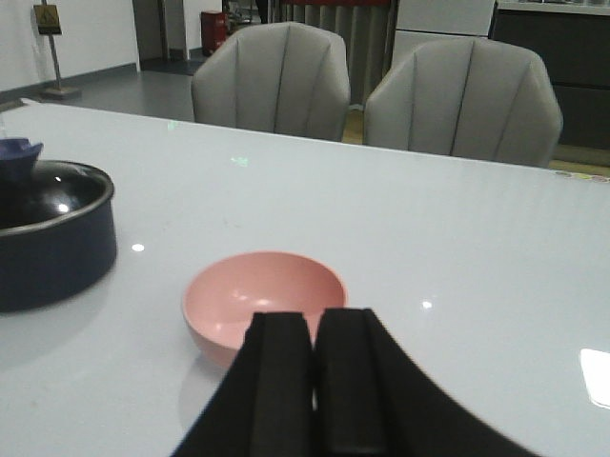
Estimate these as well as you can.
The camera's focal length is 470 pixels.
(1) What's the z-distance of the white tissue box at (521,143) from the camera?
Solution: I don't see any white tissue box in this image.
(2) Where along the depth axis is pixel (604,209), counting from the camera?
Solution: 710 mm
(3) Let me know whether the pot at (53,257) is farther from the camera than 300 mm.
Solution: yes
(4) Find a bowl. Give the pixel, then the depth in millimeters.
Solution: (262,290), 434 mm
